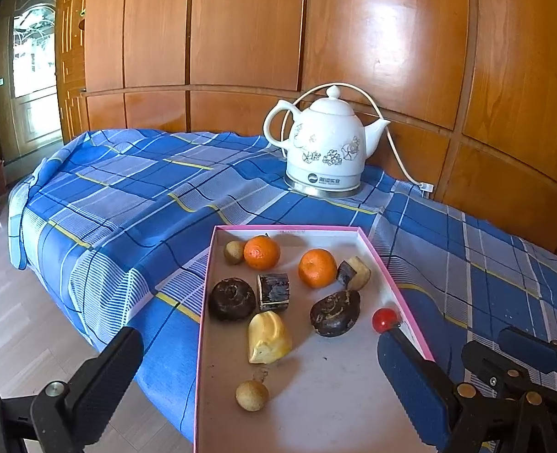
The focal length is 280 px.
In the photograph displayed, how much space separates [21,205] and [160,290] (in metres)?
0.48

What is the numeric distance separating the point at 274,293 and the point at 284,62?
2.000ft

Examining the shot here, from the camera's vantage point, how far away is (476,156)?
0.50m

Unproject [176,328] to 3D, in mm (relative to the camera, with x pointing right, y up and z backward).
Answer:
(-95, -94, -239)

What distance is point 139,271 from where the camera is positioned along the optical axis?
0.875ft

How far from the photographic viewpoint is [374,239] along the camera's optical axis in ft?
1.26

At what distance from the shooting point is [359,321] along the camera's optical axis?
26.1 centimetres

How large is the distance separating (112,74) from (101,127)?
0.29m

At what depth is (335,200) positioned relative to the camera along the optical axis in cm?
49.1

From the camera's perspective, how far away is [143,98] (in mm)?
893

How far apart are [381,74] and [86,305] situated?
694mm

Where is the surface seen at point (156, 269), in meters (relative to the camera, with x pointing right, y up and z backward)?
(-0.133, -0.046, -0.284)

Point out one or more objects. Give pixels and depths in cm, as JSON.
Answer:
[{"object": "white flowered kettle", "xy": [326, 151], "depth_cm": 46.4}, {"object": "pink-rimmed tray", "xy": [321, 430], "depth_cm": 16.6}, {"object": "small red fruit", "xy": [384, 319], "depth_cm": 24.0}]

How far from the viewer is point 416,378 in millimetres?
73

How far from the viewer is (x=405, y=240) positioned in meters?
0.40

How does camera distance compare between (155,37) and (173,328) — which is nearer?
(173,328)

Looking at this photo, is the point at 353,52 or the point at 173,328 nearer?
the point at 173,328

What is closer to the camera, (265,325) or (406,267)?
(265,325)
